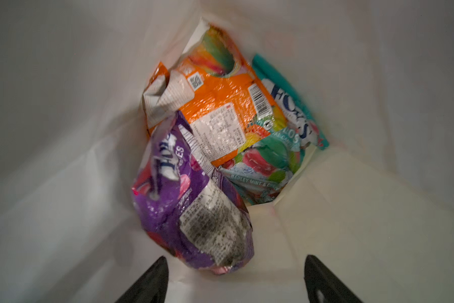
<question>In image terms, which way, right or left, should the gripper shift to go from the barcode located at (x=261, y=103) over to the purple foil packet located at (x=189, y=204)?</question>
<answer>Left</answer>
<question>If a tool must reach the barcode from the side not facing the purple foil packet located at (x=189, y=204), is that right or left, from the camera's view?</question>
<answer>Right</answer>
<question>Taking the top-left corner as the origin, which would have the maximum y pixel coordinate, the barcode or the purple foil packet located at (x=189, y=204)?</question>
<answer>The purple foil packet</answer>
<question>Would the purple foil packet located at (x=189, y=204) have a smaller row number than the barcode in an image array where row 0 is the top?</question>
<answer>No</answer>
